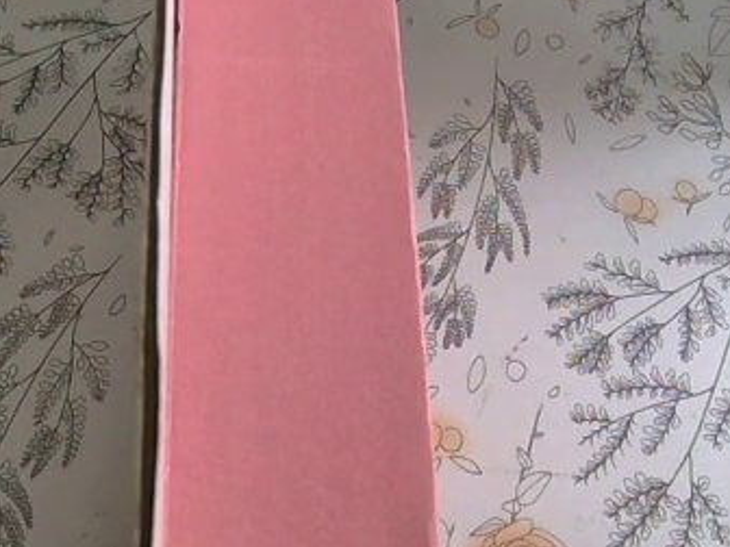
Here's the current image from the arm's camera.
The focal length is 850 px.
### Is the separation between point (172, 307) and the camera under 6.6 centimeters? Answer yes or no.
No.

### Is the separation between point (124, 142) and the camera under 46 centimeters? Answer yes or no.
Yes.

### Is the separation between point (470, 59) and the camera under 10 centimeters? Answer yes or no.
No.

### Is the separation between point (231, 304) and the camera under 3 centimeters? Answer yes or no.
No.

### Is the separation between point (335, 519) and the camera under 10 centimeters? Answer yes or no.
Yes.

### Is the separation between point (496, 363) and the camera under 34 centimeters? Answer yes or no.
Yes.

